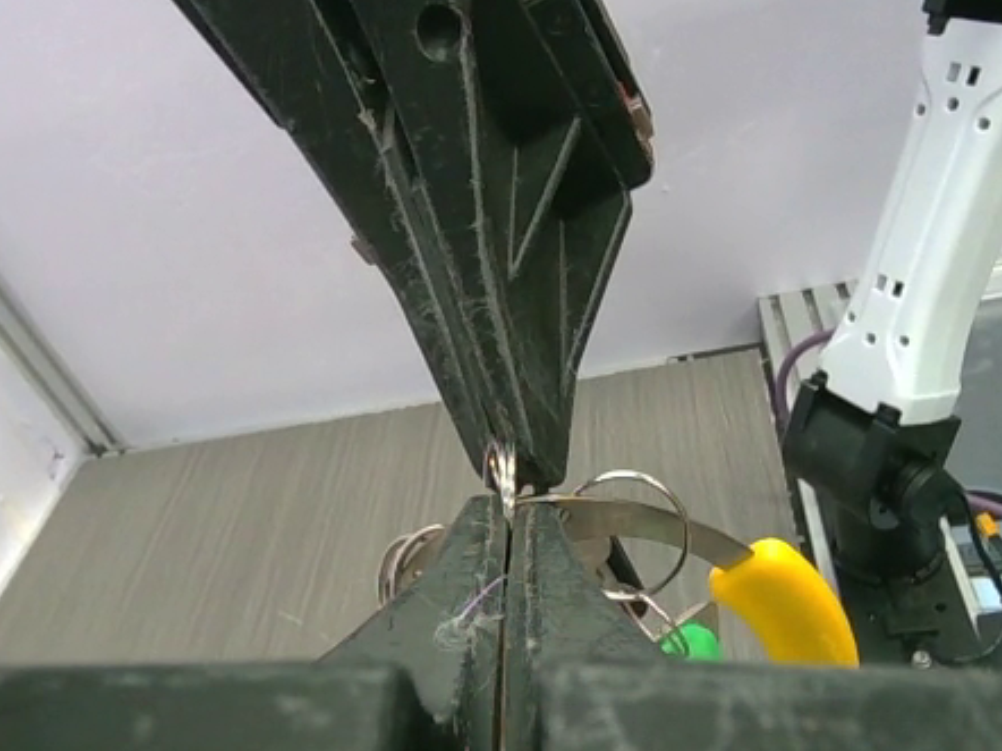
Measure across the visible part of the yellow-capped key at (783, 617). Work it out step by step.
Physical size ~ 1.6 cm
Opposite edges: (760, 640), (824, 579)
Size in the image = sqrt((824 - 760)**2 + (640 - 579)**2) = 88 px
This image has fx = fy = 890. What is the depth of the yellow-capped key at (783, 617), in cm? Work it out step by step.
Distance from the camera = focal length * physical size / size in the image = 890 * 1.6 / 88 = 16.2 cm
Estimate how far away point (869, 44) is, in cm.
66.2
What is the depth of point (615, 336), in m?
0.85
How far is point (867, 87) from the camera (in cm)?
68.2
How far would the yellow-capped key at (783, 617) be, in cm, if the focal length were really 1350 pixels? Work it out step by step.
Distance from the camera = focal length * physical size / size in the image = 1350 * 1.6 / 88 = 24.5 cm
